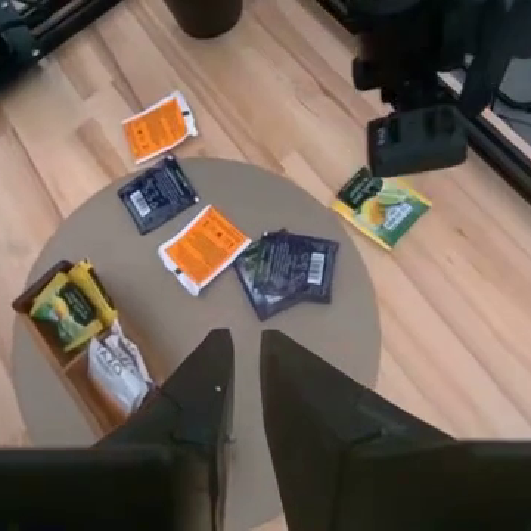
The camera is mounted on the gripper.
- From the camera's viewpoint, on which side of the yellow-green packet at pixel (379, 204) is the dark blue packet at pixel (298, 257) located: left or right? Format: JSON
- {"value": "left"}
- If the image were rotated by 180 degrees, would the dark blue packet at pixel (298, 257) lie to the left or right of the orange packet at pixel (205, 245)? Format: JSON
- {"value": "left"}
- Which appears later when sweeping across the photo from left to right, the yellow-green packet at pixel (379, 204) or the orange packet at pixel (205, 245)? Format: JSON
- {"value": "the yellow-green packet"}
